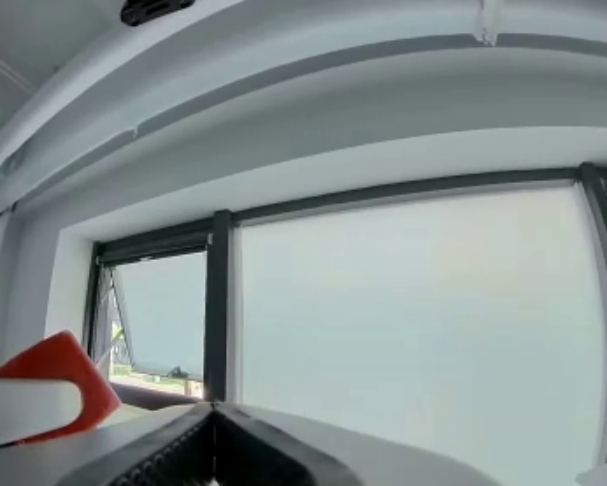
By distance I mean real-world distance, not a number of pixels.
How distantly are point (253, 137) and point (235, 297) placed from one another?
609 mm

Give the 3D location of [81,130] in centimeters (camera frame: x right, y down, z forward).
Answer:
(-76.9, -44.9, 71.9)

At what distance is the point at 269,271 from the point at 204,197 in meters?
0.40

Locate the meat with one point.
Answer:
[65,369]

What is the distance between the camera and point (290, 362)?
956mm

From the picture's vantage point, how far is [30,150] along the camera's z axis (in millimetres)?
789

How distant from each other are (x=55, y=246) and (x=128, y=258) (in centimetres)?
42.7

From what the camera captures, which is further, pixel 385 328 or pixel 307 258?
pixel 307 258

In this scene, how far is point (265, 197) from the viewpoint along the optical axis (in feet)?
3.49

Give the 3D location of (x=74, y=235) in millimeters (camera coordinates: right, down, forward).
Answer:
(-1235, -71, 1107)

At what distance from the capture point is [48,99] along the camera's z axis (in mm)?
562

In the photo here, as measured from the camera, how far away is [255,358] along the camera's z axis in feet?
3.21

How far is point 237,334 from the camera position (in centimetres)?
99.0

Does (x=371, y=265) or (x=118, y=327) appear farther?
(x=118, y=327)

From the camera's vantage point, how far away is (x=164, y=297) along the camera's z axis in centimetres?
124.7

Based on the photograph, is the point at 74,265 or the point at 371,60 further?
the point at 74,265

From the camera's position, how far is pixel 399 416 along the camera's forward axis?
837mm

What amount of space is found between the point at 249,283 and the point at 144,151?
2.406 feet
